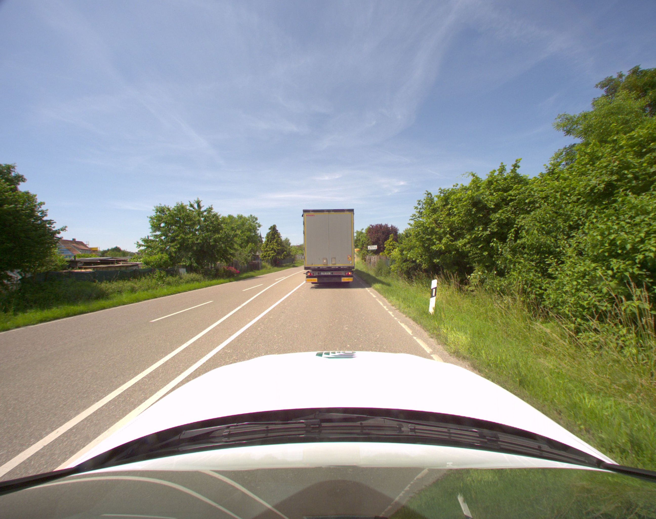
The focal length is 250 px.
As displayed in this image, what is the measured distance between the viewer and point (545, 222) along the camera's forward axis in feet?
19.8

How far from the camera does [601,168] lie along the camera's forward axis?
5.07m

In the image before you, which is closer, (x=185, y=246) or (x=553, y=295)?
(x=553, y=295)

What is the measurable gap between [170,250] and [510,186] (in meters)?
21.2

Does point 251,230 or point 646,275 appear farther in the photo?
point 251,230

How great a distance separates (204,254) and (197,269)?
1948mm

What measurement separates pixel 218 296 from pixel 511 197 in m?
11.3

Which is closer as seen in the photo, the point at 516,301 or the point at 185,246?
the point at 516,301

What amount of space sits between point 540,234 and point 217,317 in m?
8.43

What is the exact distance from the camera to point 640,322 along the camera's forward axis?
3705 millimetres

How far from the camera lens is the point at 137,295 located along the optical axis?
1144 centimetres

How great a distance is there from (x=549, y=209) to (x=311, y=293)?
903 cm

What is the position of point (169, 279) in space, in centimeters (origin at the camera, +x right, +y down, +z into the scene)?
(-1039, 133, 1563)

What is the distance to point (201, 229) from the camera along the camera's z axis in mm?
21804

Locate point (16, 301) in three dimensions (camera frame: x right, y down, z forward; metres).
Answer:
(-10.88, 1.46, 8.44)

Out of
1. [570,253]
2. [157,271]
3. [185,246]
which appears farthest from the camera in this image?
[185,246]

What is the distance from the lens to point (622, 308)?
3.37 m

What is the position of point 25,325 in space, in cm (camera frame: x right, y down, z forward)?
(-847, 183, 678)

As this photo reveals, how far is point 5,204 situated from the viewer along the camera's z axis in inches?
331

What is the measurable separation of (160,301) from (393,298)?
9510 millimetres

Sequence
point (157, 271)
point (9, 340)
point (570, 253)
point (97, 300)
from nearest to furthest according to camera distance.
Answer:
point (570, 253)
point (9, 340)
point (97, 300)
point (157, 271)

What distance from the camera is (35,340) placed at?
509 cm

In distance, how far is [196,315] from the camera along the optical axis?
687 cm
